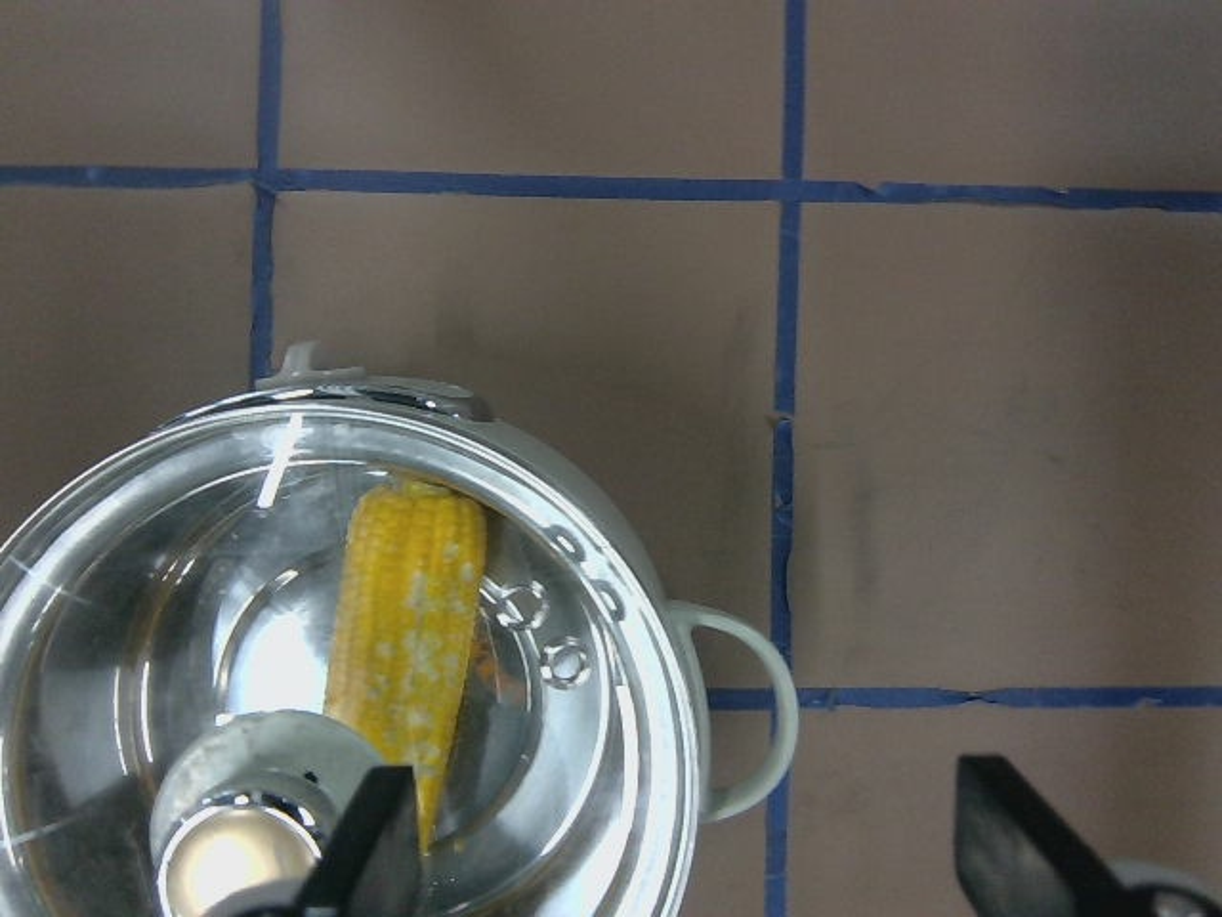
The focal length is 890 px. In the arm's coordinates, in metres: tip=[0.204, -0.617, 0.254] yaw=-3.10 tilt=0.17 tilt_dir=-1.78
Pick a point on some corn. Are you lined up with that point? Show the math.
Corn: at (417, 543)
Going straight down, the gripper lands at: (638, 657)
Gap right in the image ≈ -0.076 m
Gap up in the image ≈ 0.037 m
Image right, in the arm's axes = (cos(yaw), sin(yaw)) = (cos(-3.10), sin(-3.10)) = (-0.999, -0.042)
Image up, in the arm's axes = (-sin(yaw), cos(yaw)) = (0.042, -0.999)
Move = gap right × image right + gap up × image up = -0.076 × (-0.999, -0.042) + 0.037 × (0.042, -0.999) = (0.077, -0.034) m
New position = tip + move = (0.204, -0.617) + (0.077, -0.034) = (0.281, -0.651) m
Distance to move = √(0.077² + (-0.034)²) = 0.084 m
Lined up (within 0.02 m)? 0.084 ≥ 0.02, so no
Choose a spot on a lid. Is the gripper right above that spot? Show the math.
Lid: at (167, 591)
Going straight down, the gripper lands at: (638, 657)
Gap right in the image ≈ -0.175 m
Gap up in the image ≈ 0.020 m
Image right, in the arm's axes = (cos(yaw), sin(yaw)) = (cos(-3.10), sin(-3.10)) = (-0.999, -0.042)
Image up, in the arm's axes = (-sin(yaw), cos(yaw)) = (0.042, -0.999)
Move = gap right × image right + gap up × image up = -0.175 × (-0.999, -0.042) + 0.020 × (0.042, -0.999) = (0.176, -0.013) m
New position = tip + move = (0.204, -0.617) + (0.176, -0.013) = (0.380, -0.630) m
Distance to move = √(0.176² + (-0.013)²) = 0.176 m
Lined up (within 0.02 m)? 0.176 ≥ 0.02, so no
